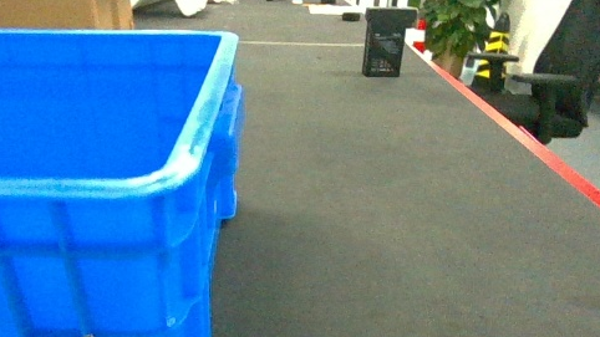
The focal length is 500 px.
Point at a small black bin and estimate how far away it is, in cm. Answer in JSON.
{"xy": [386, 44], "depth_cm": 102.1}
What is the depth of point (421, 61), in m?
1.203
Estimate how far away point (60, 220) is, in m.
0.191
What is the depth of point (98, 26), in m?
1.085
